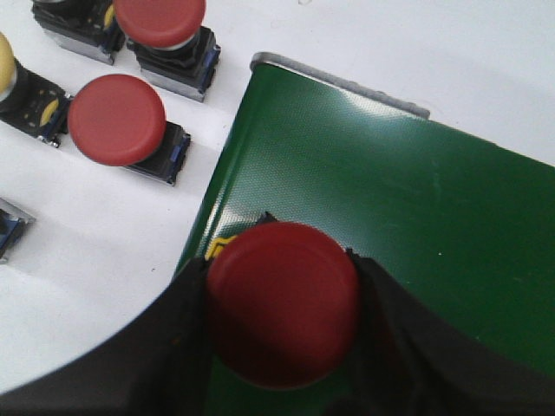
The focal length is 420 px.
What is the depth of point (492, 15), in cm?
27.1
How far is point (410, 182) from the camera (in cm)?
18.2
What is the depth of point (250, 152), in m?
0.180
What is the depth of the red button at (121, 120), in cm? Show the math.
Real size ≈ 3.7 cm
Edges: (68, 120), (165, 120)
Size in pixels = 165 - 68 = 97 px
Depth = focal length * real size / size in pixels = 420 * 3.7 / 97 = 16.0 cm
